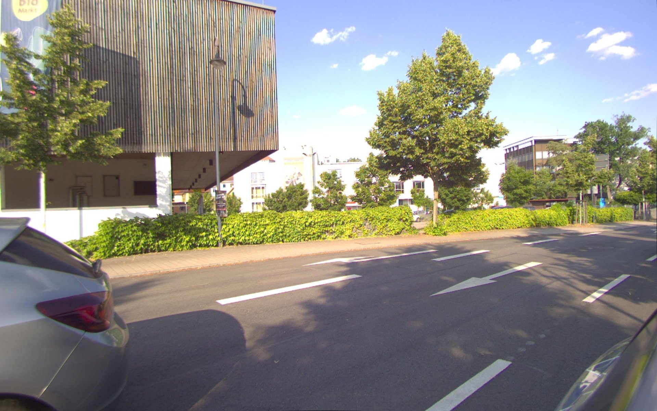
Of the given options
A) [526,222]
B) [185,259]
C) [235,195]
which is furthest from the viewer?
[235,195]

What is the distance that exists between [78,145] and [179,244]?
13.9 feet

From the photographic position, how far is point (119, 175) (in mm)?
16730

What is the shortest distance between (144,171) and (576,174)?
26.1 m

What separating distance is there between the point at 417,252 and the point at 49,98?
10110 mm

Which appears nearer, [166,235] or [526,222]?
[166,235]

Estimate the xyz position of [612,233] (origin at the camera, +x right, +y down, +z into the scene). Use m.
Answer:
(13.93, 1.48, 16.39)

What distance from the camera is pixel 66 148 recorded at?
7.28 meters

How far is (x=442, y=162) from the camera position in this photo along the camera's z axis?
14.3 metres

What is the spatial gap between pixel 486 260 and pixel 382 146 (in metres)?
7.68

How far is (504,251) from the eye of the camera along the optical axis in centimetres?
1039

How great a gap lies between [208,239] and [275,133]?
15.8ft

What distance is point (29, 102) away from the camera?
6.73 m

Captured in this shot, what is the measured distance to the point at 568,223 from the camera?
2173 cm

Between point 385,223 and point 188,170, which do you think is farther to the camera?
point 188,170

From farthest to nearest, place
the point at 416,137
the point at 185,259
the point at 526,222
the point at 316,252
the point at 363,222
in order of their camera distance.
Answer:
1. the point at 526,222
2. the point at 416,137
3. the point at 363,222
4. the point at 316,252
5. the point at 185,259

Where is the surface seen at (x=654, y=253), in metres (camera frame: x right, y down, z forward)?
(9.64, 1.47, 9.92)

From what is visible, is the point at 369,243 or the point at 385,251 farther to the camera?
the point at 369,243

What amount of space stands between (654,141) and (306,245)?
141 ft

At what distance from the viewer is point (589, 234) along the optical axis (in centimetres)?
1596

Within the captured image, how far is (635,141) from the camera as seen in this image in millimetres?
79412

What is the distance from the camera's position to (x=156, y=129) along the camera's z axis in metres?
11.7

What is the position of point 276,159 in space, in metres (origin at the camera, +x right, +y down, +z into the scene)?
(-10.78, -9.23, 77.30)
